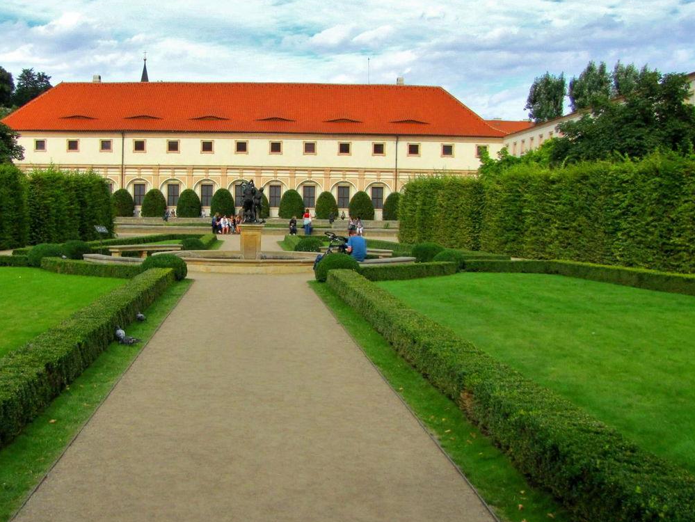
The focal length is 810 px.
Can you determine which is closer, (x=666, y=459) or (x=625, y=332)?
(x=666, y=459)

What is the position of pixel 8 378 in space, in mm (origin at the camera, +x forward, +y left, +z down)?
(7075, 3052, 1061)

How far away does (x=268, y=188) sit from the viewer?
64.4 m

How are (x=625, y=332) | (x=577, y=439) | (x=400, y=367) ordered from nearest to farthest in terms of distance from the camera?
(x=577, y=439)
(x=400, y=367)
(x=625, y=332)

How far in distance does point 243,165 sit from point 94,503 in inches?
2347

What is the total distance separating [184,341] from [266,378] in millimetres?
2565

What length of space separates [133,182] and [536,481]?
60610 millimetres

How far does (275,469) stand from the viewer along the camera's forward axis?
6.26 meters

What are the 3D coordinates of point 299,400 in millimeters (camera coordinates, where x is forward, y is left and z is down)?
(8446, 505, 1453)

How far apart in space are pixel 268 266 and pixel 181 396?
14.1 metres

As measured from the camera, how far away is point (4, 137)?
1567 inches

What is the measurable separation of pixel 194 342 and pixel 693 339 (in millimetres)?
7009

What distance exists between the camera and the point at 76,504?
5383mm

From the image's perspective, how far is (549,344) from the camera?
11.4 metres

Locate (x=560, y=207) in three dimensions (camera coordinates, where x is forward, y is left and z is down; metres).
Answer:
(23.89, -6.05, -1.54)

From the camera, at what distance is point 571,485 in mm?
5352

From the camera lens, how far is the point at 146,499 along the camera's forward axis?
5532mm

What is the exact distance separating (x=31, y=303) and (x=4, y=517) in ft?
32.7

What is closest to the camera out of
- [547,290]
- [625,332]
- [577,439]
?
[577,439]

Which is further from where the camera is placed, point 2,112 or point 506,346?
point 2,112

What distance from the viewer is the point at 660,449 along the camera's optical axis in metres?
6.79

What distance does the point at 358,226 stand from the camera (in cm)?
4464

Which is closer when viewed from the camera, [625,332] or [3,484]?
[3,484]
